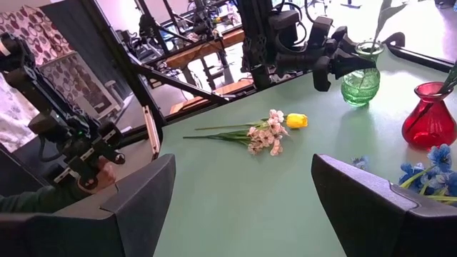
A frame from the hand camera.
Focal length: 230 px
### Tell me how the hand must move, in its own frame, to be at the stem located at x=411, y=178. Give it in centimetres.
right by 20.6 cm / down by 9.7 cm / forward by 13.6 cm

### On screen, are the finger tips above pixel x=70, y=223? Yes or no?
yes

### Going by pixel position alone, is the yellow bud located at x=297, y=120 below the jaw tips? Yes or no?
no

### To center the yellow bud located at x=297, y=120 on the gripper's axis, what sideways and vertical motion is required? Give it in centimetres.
right by 14.5 cm / down by 11.4 cm

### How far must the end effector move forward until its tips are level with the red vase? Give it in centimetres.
roughly 23.7 cm

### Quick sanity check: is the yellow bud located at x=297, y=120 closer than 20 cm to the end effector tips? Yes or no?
no

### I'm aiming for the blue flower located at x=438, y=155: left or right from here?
right

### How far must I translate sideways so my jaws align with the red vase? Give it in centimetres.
right by 30.3 cm

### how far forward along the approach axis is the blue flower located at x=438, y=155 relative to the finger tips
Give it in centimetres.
roughly 12.8 cm

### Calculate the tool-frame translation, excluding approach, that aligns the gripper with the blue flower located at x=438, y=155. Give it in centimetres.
right by 21.9 cm / down by 6.2 cm

